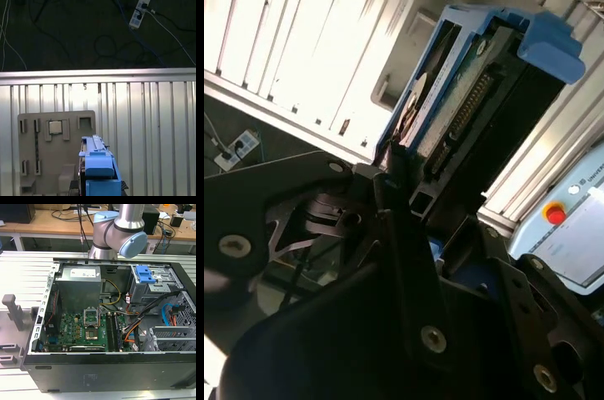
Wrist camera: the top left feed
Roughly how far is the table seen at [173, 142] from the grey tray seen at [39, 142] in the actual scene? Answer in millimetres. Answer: 367 millimetres
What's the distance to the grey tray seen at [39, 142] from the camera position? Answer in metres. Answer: 0.517 metres
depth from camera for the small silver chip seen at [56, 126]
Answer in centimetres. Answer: 51.1 centimetres
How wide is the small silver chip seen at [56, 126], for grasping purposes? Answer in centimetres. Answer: 3.3 centimetres
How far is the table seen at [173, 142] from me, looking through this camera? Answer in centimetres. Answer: 53.5 centimetres
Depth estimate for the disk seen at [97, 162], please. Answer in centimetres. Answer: 12.0 centimetres
